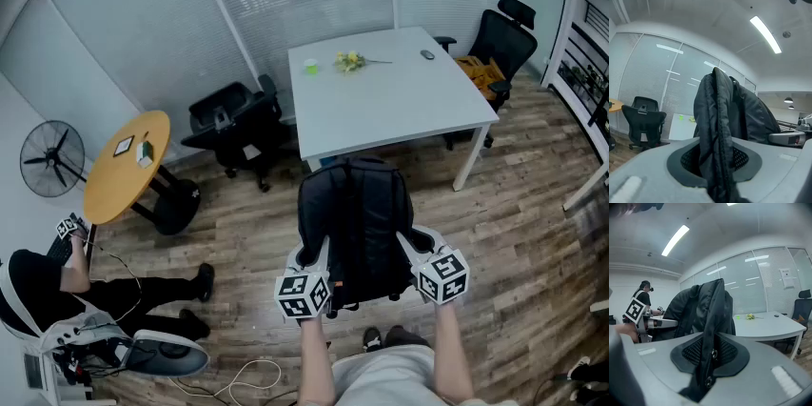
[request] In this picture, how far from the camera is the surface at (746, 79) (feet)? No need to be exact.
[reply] ~8 feet.
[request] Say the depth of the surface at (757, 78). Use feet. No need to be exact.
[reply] ~9 feet.
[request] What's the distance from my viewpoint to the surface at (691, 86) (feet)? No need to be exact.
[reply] ~5 feet.
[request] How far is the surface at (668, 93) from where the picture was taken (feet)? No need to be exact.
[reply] ~4 feet.
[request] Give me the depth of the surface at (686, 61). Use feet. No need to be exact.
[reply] ~5 feet.
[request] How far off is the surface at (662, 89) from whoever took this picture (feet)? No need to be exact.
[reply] ~4 feet.
